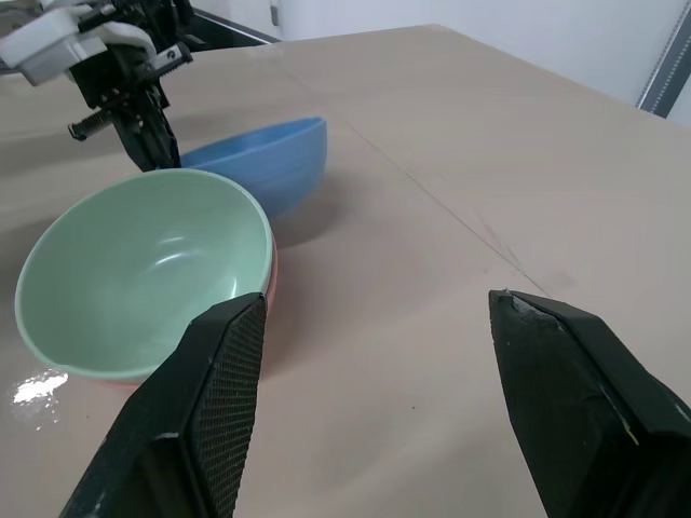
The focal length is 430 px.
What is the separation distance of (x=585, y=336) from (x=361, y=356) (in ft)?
0.709

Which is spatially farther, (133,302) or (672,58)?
(672,58)

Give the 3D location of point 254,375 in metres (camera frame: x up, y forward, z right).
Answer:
(-0.025, 0.090, -0.018)

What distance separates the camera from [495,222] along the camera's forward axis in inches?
15.41

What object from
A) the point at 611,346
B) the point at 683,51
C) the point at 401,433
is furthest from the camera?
the point at 683,51

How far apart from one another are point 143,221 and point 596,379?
26.3cm

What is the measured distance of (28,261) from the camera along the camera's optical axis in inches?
8.59

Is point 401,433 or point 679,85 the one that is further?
point 679,85

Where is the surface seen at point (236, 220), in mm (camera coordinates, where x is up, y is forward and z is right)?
(23, 262, -63)

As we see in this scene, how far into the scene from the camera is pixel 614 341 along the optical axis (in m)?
0.069

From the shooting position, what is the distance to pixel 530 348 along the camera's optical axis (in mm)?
80

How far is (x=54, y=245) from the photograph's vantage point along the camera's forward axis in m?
0.232

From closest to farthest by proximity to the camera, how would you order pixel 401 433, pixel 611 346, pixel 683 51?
pixel 611 346
pixel 401 433
pixel 683 51

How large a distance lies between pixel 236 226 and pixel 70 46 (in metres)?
0.131

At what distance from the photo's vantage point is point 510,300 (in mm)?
92

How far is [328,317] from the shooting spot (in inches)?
11.85

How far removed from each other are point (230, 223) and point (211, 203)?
0.017m

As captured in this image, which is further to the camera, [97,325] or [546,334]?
[97,325]

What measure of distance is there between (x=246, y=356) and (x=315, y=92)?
579 mm

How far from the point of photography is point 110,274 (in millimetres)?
257

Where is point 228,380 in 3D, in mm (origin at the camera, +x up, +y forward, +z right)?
(-21, 71, -19)

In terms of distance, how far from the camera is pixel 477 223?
38.9 cm

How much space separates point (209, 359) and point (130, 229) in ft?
0.745
